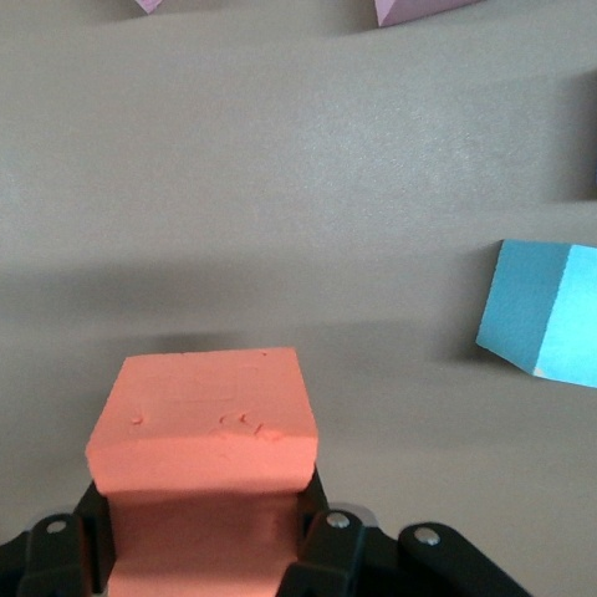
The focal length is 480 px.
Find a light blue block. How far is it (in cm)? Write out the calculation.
Pixel: (560, 311)
Edges: (554, 379), (579, 245)
Apparent span = √((579 − 554)² + (379 − 245)²) = 136 px
True span ≈ 5.8 cm
Distance from the camera = focal length × true span ÷ apparent span = 480 × 5.8 ÷ 136 = 20.5 cm
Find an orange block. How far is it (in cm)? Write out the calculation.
Pixel: (202, 448)
Edges: (92, 472), (312, 472)
Apparent span = 312 − 92 = 220 px
True span ≈ 5.8 cm
Distance from the camera = focal length × true span ÷ apparent span = 480 × 5.8 ÷ 220 = 12.7 cm
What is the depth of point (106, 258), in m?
0.27
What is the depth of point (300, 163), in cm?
25.3
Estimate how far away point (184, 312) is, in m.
0.27
